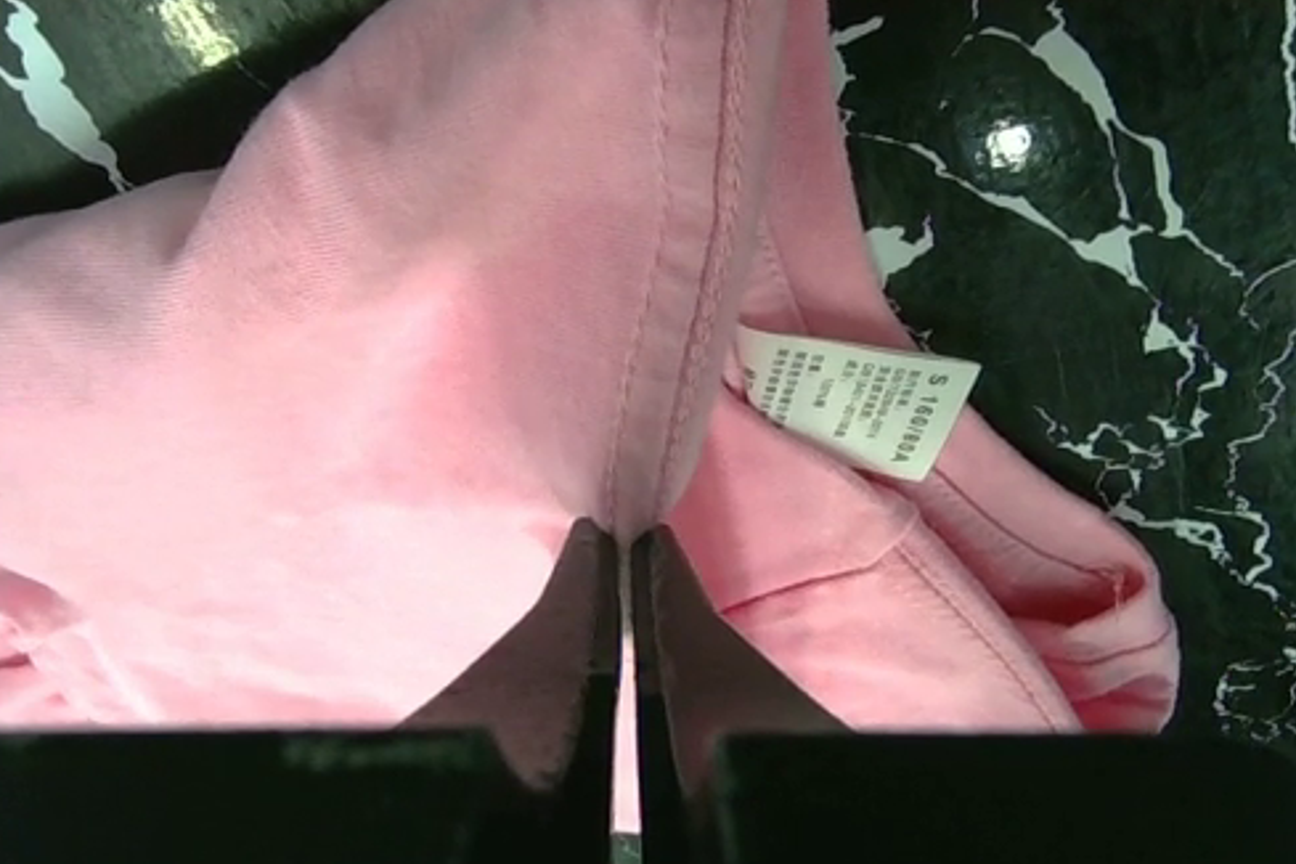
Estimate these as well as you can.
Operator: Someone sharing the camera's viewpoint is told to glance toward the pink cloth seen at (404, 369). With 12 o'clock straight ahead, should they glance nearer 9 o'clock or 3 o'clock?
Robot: 9 o'clock.
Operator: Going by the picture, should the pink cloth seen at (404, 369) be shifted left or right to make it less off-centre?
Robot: Right.
